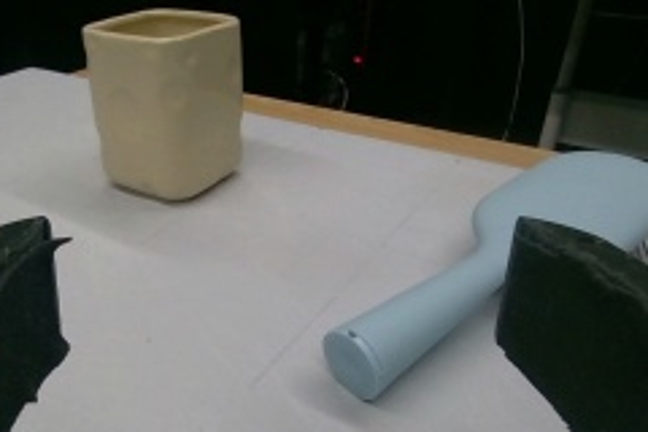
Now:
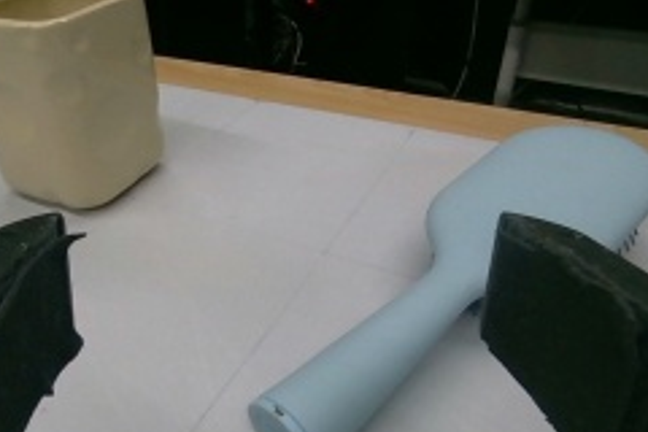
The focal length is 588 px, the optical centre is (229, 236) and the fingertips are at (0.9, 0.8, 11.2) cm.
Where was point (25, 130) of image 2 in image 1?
[135, 129]
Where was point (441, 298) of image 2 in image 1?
[481, 276]
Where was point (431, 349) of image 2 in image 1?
[467, 318]
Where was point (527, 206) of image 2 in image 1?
[550, 213]
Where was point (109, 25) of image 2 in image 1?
[213, 47]
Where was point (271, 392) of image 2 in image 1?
[345, 325]
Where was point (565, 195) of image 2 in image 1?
[587, 204]
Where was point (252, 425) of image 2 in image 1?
[324, 355]
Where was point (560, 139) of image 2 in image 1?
[586, 161]
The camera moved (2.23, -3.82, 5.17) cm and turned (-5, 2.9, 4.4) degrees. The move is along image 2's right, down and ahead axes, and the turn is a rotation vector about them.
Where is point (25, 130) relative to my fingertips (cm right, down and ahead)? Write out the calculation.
Same point in image 1: (135, 129)
Lens distortion: small
Without the rotation = (135, 129) rotated by (5, -2.9, -4.4) degrees = (92, 83)
Shift in x = 92 - 25 = 67 px
Pixels from centre = 92 - 229 = -137 px
Depth = (focal length * move right - pixels from centre * move ahead) / shift = (588 * 2.23 - (-137) * 5.17) / 67 = (1311.24 - (-708.29)) / 67 = 2019.53 / 67 = 30.1 cm
Right of the camera = (x - centre x) * depth / focal length = (25 - 229) * 30.1 / 588 = -10.4 cm
Down from the camera = (y - centre y) * depth / focal length = (130 - 236) * 30.1 / 588 = -5.4 cm
From the fingertips = (right, down, depth) - fingertips = (-10.4, -5.4, 30.1) - (0.9, 0.8, 11.2) = (-11.3, -6.2, 18.9) cm
Between the fingers? no
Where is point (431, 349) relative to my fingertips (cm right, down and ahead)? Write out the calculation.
Same point in image 1: (467, 318)
Lens distortion: small
Without the rotation = (467, 318) rotated by (5, -2.9, -4.4) degrees = (435, 248)
Shift in y = 248 - 349 = -101 px
Pixels from centre = 248 - 236 = 12 px
Depth = (focal length * move down - pixels from centre * move ahead) / shift = (588 * (-3.82) - 12 * 5.17) / (-101) = (-2246.16 - 62.04) / (-101) = -2308.2 / (-101) = 22.9 cm
Right of the camera = (x - centre x) * depth / focal length = (431 - 229) * 22.9 / 588 = 7.9 cm
Down from the camera = (y - centre y) * depth / focal length = (349 - 236) * 22.9 / 588 = 4.4 cm
From the fingertips = (right, down, depth) - fingertips = (7.9, 4.4, 22.9) - (0.9, 0.8, 11.2) = (7.0, 3.6, 11.7) cm
Between the fingers? no
